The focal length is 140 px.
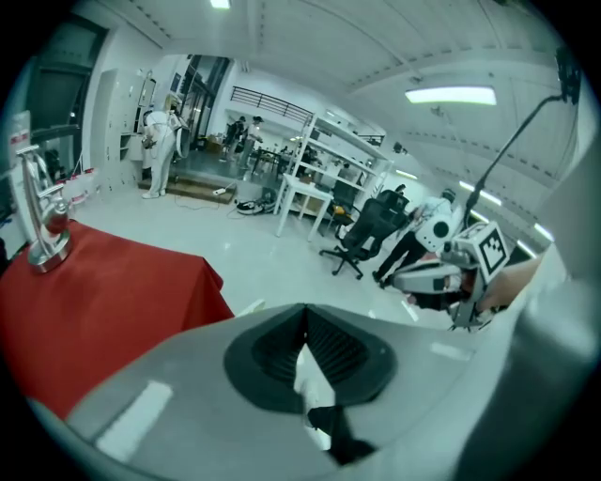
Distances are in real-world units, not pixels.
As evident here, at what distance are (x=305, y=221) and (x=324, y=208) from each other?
3.045 feet

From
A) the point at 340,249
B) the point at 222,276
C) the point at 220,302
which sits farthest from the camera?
the point at 340,249

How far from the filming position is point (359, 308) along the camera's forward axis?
1346 mm

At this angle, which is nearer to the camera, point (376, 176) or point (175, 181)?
point (175, 181)

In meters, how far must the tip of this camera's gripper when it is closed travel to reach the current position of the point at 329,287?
1.50

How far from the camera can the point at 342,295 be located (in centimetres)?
143.7

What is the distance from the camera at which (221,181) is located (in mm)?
2451

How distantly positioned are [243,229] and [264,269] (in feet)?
2.37

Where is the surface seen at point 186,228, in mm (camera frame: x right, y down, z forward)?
(-1352, -59, 1387)

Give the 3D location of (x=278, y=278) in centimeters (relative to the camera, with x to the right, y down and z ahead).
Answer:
(-23.0, 43.9, 134.0)

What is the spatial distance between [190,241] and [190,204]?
928 millimetres

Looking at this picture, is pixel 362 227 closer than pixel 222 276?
No

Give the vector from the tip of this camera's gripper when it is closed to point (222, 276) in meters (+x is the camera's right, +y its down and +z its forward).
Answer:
(-0.700, 0.319, 0.995)

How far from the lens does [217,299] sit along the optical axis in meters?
0.33

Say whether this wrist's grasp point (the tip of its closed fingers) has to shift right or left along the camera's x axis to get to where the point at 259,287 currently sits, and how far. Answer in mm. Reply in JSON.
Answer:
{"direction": "left", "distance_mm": 379}

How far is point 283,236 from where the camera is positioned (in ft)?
6.71

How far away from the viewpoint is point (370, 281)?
1842 mm

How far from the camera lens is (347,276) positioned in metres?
1.76

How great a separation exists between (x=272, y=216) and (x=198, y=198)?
131.7cm

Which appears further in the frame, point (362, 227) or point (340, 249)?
point (340, 249)

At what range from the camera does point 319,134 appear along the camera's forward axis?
2.18 m

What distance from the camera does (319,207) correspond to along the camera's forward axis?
9.540ft

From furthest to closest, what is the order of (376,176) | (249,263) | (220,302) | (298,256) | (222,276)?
(376,176) > (298,256) > (249,263) > (222,276) > (220,302)

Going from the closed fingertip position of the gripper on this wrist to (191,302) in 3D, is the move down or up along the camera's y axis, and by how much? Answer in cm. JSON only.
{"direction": "down", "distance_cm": 7.3}

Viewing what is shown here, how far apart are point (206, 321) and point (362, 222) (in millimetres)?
1472

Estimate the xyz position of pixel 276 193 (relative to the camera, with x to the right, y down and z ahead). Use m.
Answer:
(-0.539, -0.852, 2.925)

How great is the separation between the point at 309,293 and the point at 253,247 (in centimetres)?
81.8
